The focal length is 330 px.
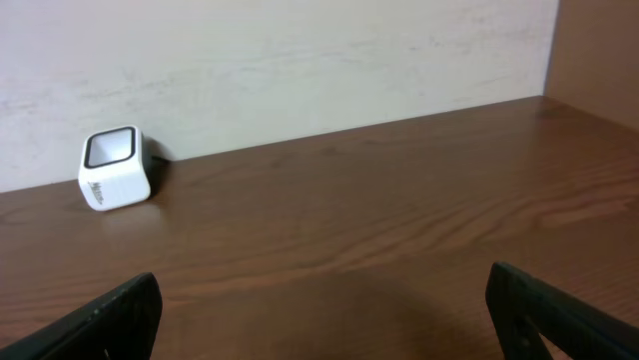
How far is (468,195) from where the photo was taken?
1.296 ft

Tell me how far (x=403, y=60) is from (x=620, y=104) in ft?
1.08

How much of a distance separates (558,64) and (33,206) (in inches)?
36.17

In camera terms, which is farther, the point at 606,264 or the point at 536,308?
the point at 606,264

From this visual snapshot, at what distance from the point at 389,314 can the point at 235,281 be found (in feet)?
0.51

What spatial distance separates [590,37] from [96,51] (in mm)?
768

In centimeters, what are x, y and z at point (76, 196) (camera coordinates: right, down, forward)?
(-39.4, 2.9, 52.7)

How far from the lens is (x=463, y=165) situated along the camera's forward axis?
0.45 m

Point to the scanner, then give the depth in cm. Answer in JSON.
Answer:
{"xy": [114, 167], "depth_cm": 45.1}

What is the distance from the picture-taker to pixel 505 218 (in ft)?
1.16

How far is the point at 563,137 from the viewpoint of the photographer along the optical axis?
0.48 metres

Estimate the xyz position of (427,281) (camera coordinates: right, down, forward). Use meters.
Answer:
(0.102, 0.094, 0.297)

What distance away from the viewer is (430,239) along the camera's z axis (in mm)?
341

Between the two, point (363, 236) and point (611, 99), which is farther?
point (611, 99)

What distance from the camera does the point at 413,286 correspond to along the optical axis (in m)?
0.29

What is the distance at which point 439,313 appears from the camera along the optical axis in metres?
0.27

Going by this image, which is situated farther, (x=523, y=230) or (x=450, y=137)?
(x=450, y=137)

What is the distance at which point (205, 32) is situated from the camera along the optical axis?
1.615 feet
